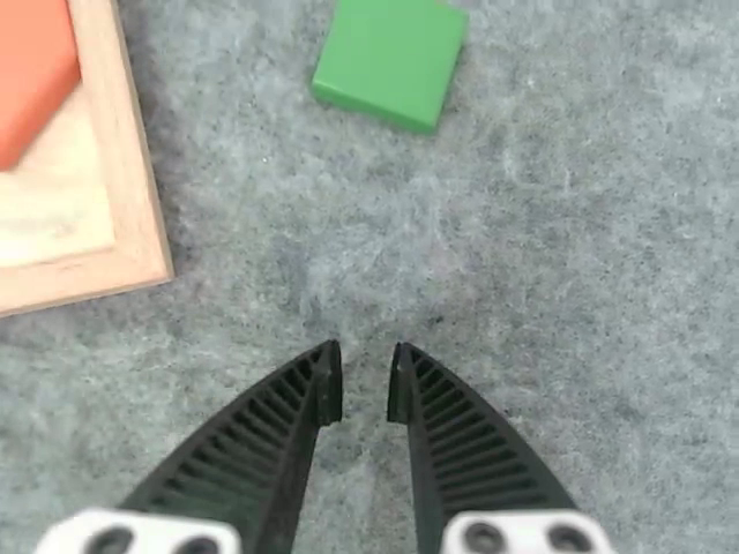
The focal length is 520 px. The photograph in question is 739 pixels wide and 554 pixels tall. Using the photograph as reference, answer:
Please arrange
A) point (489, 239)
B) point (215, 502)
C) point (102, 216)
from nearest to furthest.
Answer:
1. point (215, 502)
2. point (102, 216)
3. point (489, 239)

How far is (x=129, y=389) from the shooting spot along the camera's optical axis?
13.4cm

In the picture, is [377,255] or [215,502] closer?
[215,502]

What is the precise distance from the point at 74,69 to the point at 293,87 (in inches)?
2.18

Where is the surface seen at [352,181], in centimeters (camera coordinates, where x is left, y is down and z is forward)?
(0.8, -2.8, 14.9)

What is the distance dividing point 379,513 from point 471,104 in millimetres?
120

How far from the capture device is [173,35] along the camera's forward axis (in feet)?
0.47

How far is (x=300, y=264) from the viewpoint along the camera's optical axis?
0.14 m

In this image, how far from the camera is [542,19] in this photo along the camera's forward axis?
163mm

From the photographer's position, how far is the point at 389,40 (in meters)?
0.14

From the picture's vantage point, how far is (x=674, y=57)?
0.17 m

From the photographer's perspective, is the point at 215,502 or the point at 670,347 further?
the point at 670,347

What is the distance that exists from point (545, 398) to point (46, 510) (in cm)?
13.5

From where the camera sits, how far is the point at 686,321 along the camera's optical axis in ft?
0.54

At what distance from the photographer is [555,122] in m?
0.16

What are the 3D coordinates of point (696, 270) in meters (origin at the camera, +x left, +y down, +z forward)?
(-0.100, -0.002, 0.165)

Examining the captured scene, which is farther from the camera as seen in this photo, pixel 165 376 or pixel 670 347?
pixel 670 347

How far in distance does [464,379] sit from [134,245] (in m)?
0.10

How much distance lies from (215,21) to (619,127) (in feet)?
0.41

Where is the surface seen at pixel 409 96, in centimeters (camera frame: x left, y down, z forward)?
(-0.8, -5.0, 14.3)

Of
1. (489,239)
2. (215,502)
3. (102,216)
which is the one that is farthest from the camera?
(489,239)

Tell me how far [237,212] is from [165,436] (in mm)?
62

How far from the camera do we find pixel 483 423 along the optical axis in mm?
100
